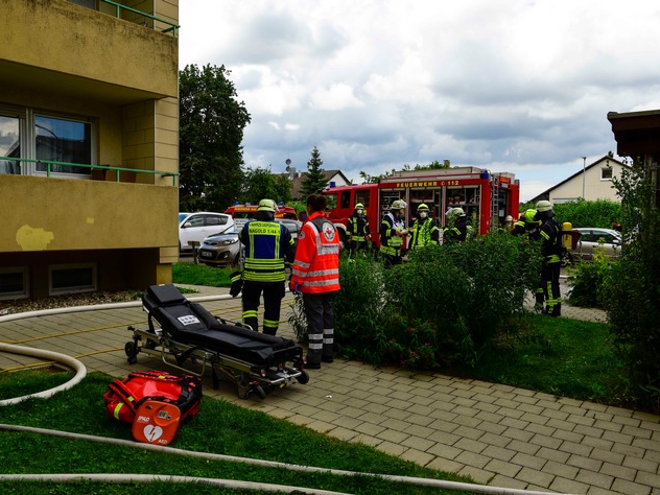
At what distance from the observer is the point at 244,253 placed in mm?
6735

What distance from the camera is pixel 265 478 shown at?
3.47 m

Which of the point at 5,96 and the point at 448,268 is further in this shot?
the point at 5,96

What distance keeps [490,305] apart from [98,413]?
4.31 metres

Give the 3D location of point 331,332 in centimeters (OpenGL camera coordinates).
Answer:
(2, -103, -660)

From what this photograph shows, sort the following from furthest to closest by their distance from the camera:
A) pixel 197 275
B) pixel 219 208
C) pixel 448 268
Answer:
1. pixel 219 208
2. pixel 197 275
3. pixel 448 268

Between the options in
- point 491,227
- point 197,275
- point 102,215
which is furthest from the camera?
point 197,275

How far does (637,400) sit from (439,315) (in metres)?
2.22

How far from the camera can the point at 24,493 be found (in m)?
3.22

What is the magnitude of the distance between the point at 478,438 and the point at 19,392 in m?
4.09

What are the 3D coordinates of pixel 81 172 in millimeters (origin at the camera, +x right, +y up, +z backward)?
(-5270, 1588, -11776)

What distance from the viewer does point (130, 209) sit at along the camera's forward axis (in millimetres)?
10662

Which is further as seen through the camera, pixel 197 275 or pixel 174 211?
pixel 197 275

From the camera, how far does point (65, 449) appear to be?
3.85m

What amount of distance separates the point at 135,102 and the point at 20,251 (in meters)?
4.20

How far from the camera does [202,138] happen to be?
48956mm

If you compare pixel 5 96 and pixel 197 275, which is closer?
pixel 5 96

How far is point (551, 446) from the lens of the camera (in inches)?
167

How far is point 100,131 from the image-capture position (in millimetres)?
11909

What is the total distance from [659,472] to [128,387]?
3989mm

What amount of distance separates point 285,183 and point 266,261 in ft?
163

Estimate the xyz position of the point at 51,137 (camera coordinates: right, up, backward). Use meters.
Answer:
(-5.61, 2.22, -11.19)

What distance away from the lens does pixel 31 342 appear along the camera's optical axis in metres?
7.28
